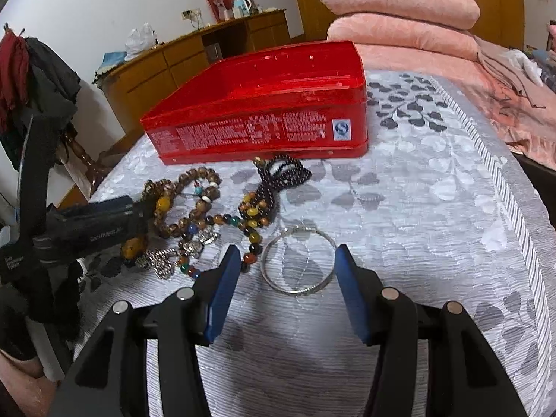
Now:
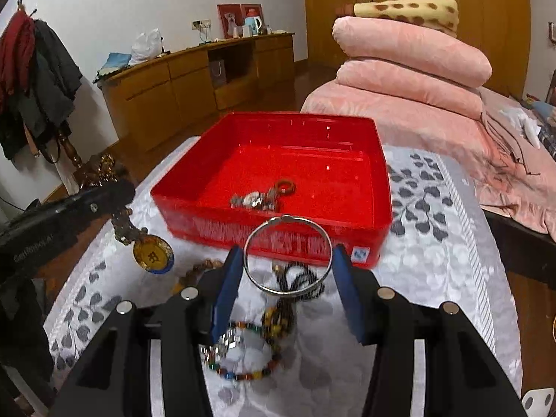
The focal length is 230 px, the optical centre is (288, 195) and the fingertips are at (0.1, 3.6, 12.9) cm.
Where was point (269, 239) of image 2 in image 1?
[247, 130]
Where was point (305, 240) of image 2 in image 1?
[280, 120]
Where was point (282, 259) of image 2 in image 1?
[265, 155]
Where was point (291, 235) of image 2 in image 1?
[266, 117]
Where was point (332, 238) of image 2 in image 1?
[307, 113]
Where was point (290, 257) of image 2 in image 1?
[271, 146]
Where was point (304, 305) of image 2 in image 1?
[288, 192]
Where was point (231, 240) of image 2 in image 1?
[214, 144]
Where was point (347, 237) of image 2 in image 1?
[324, 109]
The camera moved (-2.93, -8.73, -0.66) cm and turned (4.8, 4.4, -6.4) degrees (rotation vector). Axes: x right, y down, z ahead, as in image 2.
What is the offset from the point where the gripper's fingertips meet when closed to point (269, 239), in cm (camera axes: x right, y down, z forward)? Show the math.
Match in image 1: (247, 130)
Lens distortion: small
Without the rotation = (247, 130) rotated by (-4.8, -4.4, 6.4) degrees = (236, 144)
Disparity in y = 144 - 239 = -95 px
Pixels from centre = 144 - 195 = -51 px
Depth = (focal length × move down - pixels from centre × move ahead) / disparity = (230 × (-8.73) - (-51) × (-0.66)) / (-95) = (-2007.9 - 33.66) / (-95) = -2041.56 / (-95) = 21.5 cm
Right of the camera = (x - centre x) × depth / focal length = (269 - 288) × 21.5 / 230 = -1.8 cm
Down from the camera = (y - centre y) × depth / focal length = (239 - 195) × 21.5 / 230 = 4.1 cm
From the fingertips = (right, down, depth) - fingertips = (-1.8, 4.1, 21.5) - (0.1, 3.6, 12.9) = (-1.9, 0.5, 8.6) cm
Would the fingertips close on that exact spot? no
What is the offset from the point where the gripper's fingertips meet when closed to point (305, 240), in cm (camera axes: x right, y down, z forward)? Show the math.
Match in image 1: (280, 120)
Lens distortion: small
Without the rotation = (280, 120) rotated by (-4.8, -4.4, 6.4) degrees = (270, 139)
Disparity in y = 139 - 240 = -101 px
Pixels from centre = 139 - 195 = -56 px
Depth = (focal length × move down - pixels from centre × move ahead) / disparity = (230 × (-8.73) - (-56) × (-0.66)) / (-101) = (-2007.9 - 36.96) / (-101) = -2044.86 / (-101) = 20.2 cm
Right of the camera = (x - centre x) × depth / focal length = (305 - 288) × 20.2 / 230 = 1.5 cm
Down from the camera = (y - centre y) × depth / focal length = (240 - 195) × 20.2 / 230 = 4.0 cm
From the fingertips = (right, down, depth) - fingertips = (1.5, 4.0, 20.2) - (0.1, 3.6, 12.9) = (1.4, 0.4, 7.3) cm
Would the fingertips close on that exact spot? no
